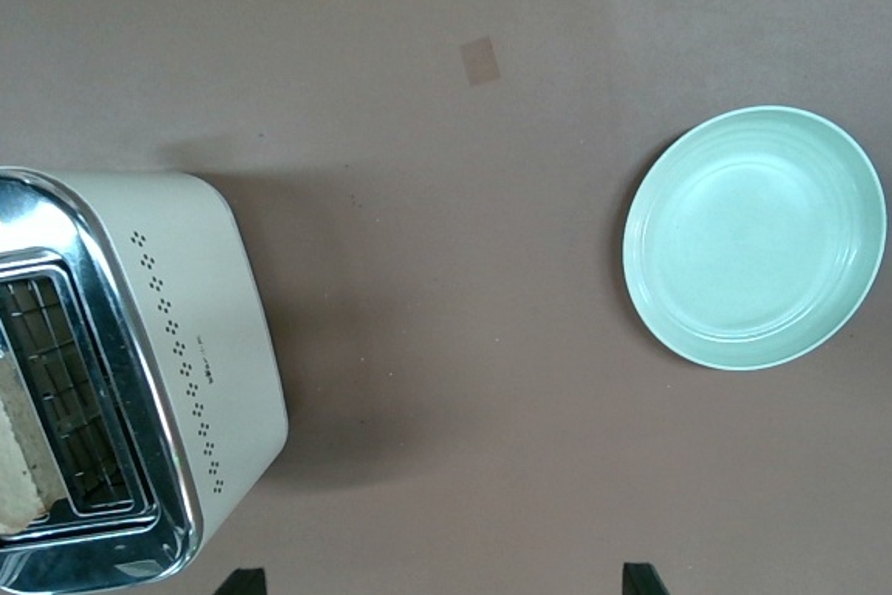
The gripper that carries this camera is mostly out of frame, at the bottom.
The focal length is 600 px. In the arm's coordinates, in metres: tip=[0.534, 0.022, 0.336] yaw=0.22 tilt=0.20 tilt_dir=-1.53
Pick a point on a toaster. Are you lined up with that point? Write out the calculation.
Toaster: at (135, 388)
Spot straight below the gripper: (488, 308)
Gap right in the picture: about -0.188 m
Gap up in the picture: about -0.001 m
Picture right, in the arm's axes = (cos(yaw), sin(yaw)) = (cos(0.22), sin(0.22)) = (0.976, 0.218)
Picture up, in the arm's axes = (-sin(yaw), cos(yaw)) = (-0.218, 0.976)
Move = gap right * picture right + gap up * picture up = -0.188 * (0.976, 0.218) + (-0.001) * (-0.218, 0.976) = (-0.183, -0.042) m
Target = tip + move = (0.534, 0.022) + (-0.183, -0.042) = (0.351, -0.020) m
Length of the move = sqrt((-0.183)^2 + (-0.042)^2) = 0.188 m
Lined up (within 0.02 m)? 0.188 >= 0.02, so no
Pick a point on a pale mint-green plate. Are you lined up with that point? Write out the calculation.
Pale mint-green plate: at (758, 220)
Spot straight below the gripper: (488, 308)
Gap right in the picture: about 0.213 m
Gap up in the picture: about 0.066 m
Picture right, in the arm's axes = (cos(yaw), sin(yaw)) = (cos(0.22), sin(0.22)) = (0.976, 0.218)
Picture up, in the arm's axes = (-sin(yaw), cos(yaw)) = (-0.218, 0.976)
Move = gap right * picture right + gap up * picture up = 0.213 * (0.976, 0.218) + 0.066 * (-0.218, 0.976) = (0.193, 0.111) m
Target = tip + move = (0.534, 0.022) + (0.193, 0.111) = (0.727, 0.133) m
Length of the move = sqrt(0.193^2 + 0.111^2) = 0.223 m
Lined up (within 0.02 m)? 0.223 >= 0.02, so no
